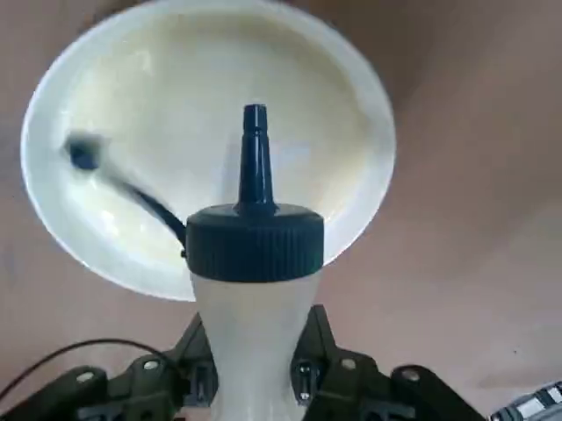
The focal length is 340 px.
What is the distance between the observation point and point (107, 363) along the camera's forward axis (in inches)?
11.93

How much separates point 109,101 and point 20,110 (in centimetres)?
4.2

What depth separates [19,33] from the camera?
0.13 m

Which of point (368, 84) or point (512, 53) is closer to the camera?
point (368, 84)

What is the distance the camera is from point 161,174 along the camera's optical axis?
18.7 cm

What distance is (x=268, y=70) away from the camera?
0.16 metres

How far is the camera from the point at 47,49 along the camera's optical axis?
5.48 inches

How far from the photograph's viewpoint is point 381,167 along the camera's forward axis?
0.19 meters

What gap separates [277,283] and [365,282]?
8.95 inches

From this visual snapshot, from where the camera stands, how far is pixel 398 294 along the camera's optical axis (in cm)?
32.9

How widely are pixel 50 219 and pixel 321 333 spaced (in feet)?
0.47

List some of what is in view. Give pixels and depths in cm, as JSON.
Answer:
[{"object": "sauce bottle", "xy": [253, 298], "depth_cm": 9.4}]

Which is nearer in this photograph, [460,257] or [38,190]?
[38,190]

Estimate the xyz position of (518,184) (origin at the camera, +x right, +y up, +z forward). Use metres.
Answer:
(0.181, 0.023, 0.259)

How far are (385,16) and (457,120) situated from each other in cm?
8.5

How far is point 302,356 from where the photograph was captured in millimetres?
108

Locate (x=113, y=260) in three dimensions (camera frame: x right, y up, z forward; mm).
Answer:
(-100, -28, 199)

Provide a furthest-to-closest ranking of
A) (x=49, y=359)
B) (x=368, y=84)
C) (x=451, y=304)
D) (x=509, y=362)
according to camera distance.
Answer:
(x=509, y=362) → (x=451, y=304) → (x=49, y=359) → (x=368, y=84)
